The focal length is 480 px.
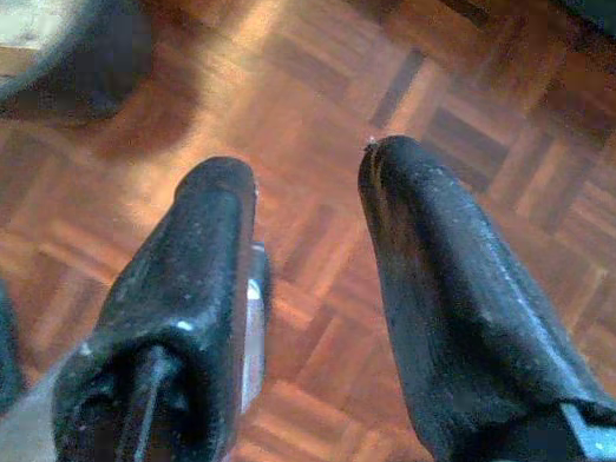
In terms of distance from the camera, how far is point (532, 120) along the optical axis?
685mm

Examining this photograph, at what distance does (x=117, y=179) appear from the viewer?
638 millimetres

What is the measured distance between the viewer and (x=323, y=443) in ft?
2.337

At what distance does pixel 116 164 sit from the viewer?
2.082ft

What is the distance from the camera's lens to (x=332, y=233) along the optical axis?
670mm

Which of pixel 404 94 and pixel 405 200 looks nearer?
pixel 405 200

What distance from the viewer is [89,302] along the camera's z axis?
65.9 centimetres

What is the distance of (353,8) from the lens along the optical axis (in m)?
0.635

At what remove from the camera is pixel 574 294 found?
733 mm

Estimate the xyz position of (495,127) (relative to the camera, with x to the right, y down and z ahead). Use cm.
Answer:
(26.9, -14.8, 68.1)

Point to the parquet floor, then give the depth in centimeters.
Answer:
(420, 71), 65.7 centimeters

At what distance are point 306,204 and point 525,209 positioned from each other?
12.93 inches

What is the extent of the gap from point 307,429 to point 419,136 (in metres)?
0.458

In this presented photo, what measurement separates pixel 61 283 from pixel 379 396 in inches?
18.95

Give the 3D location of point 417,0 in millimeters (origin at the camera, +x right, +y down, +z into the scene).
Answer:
(149, -315, 640)

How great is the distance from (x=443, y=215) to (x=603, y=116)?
76.9cm

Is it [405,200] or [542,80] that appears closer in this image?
[405,200]
